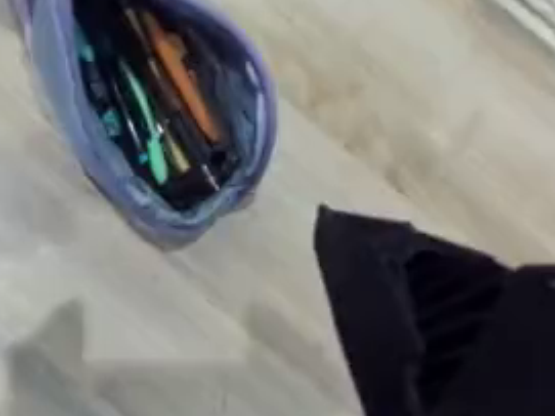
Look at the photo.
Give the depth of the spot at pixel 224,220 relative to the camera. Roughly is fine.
19 inches

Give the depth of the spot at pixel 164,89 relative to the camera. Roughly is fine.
18 inches

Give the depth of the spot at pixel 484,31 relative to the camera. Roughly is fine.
22 inches

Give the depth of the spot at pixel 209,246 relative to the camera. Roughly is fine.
19 inches

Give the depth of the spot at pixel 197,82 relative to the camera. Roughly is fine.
19 inches

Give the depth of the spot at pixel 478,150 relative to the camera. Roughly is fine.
21 inches

